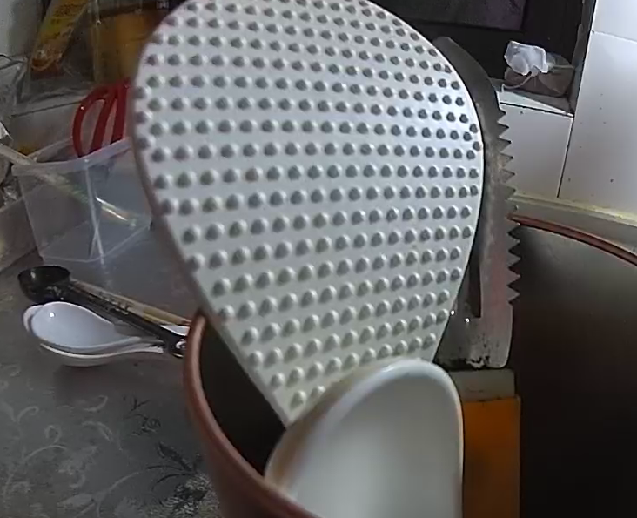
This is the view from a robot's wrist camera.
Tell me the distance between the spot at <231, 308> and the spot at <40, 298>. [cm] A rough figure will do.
33 centimeters

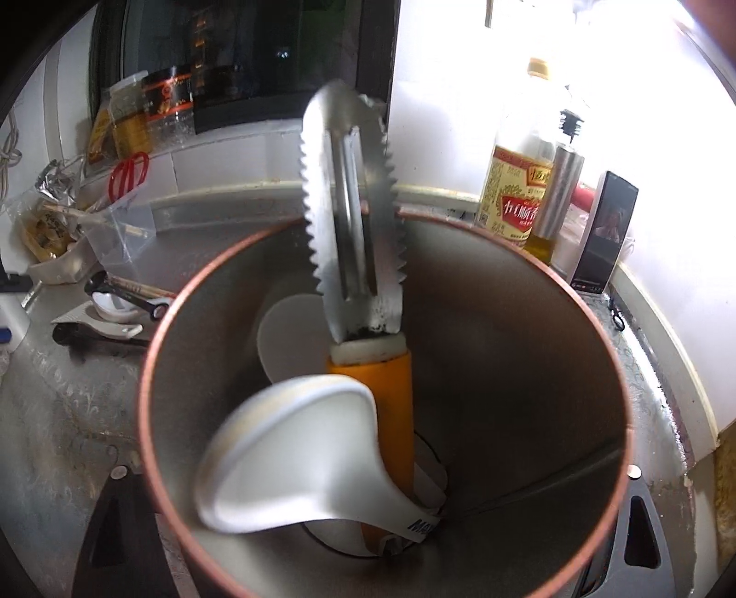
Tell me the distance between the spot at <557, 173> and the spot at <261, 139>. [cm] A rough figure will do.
34 centimeters

